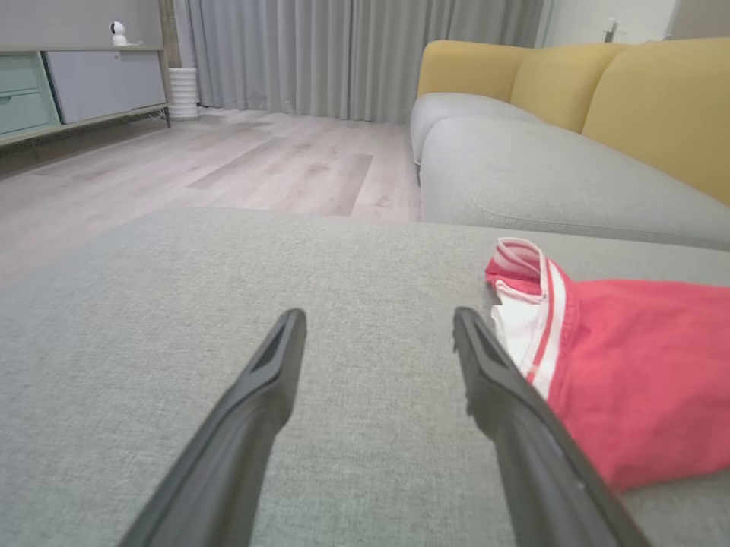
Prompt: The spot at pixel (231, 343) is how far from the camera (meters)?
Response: 0.225

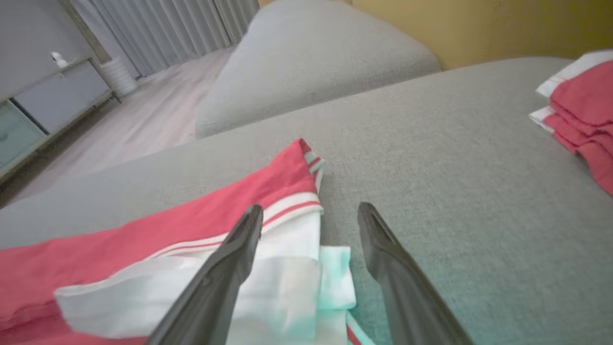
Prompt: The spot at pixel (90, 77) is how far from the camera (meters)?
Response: 2.153

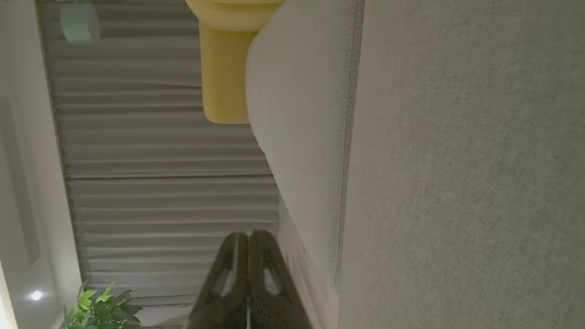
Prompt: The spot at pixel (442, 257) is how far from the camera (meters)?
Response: 0.228

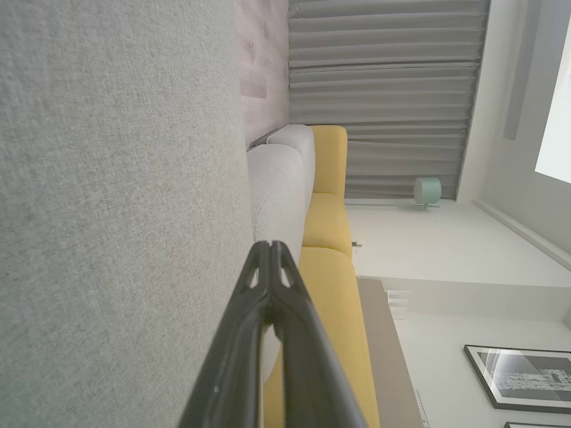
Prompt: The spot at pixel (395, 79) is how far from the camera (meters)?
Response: 3.318

